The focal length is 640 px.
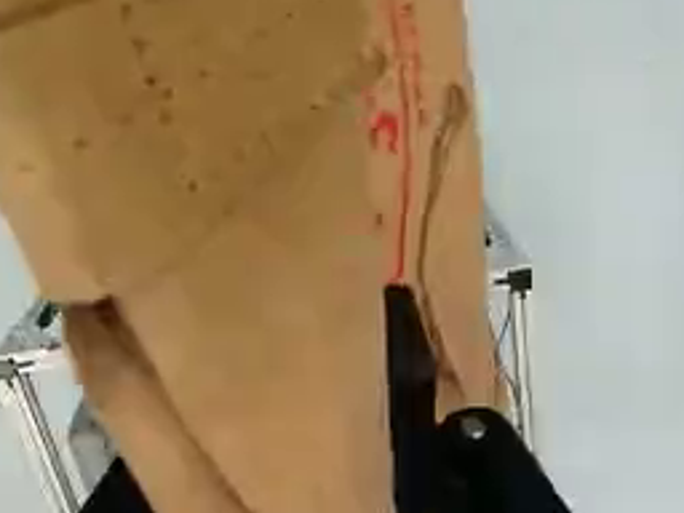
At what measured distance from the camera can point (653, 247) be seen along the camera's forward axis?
131.1 centimetres

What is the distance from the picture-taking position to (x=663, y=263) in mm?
1330

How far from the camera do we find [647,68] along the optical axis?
3.732 ft

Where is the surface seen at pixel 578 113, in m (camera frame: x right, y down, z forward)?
(0.440, -0.266, 1.168)

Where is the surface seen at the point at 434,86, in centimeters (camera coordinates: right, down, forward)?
(3.9, -7.1, 26.1)

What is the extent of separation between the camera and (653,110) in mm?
1177

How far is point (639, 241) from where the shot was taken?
1.303 meters

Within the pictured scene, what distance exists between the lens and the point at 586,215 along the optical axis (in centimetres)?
126.5

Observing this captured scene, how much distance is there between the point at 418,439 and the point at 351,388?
16mm

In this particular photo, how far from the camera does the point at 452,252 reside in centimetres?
27.9

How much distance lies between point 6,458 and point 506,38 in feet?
4.390

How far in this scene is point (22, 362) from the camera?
1.974ft

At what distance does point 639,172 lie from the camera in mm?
1234

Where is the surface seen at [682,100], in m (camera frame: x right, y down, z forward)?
(0.635, -0.292, 1.172)
